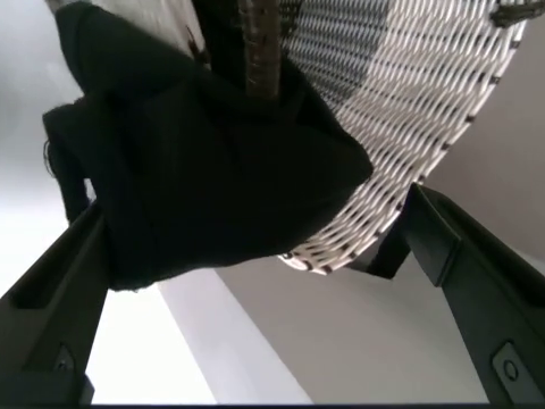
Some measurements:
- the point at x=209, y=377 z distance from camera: 507 millimeters
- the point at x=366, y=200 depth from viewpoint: 377 millimeters
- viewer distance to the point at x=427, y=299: 1027 millimeters
